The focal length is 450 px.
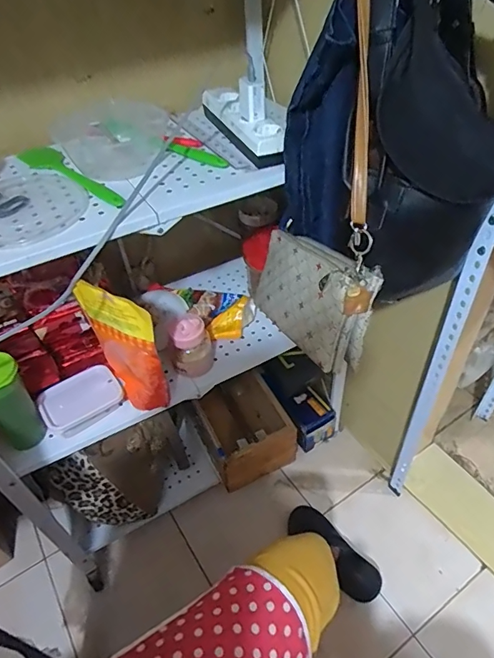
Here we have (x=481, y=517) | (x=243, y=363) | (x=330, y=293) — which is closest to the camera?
(x=330, y=293)

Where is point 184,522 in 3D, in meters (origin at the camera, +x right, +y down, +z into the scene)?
(-0.159, 0.495, 1.142)

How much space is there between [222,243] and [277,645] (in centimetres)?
79.5

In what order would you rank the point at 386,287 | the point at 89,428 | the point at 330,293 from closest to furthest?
the point at 330,293
the point at 386,287
the point at 89,428

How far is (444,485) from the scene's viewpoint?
3.859 ft

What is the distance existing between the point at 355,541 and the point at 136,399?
65.3 cm

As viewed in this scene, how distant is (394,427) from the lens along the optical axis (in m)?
1.27

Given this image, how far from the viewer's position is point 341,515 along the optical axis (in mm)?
1120

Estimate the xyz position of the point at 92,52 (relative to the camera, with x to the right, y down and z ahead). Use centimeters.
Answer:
(-26.2, -46.9, 77.1)

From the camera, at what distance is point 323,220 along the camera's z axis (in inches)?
26.48

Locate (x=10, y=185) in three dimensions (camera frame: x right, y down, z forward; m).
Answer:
(-0.340, -0.207, 0.650)

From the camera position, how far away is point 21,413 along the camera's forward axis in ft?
2.36

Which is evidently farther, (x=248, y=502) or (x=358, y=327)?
(x=248, y=502)

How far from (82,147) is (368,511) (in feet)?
3.35

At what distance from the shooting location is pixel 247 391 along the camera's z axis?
1.23 m

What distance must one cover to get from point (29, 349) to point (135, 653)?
1.568 ft

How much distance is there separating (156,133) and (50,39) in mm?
205

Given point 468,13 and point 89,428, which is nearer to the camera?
point 468,13

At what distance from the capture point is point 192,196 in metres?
0.62

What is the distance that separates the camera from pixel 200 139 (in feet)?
2.38

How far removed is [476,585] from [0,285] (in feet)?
3.79

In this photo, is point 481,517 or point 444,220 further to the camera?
point 481,517

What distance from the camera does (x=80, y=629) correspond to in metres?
1.00
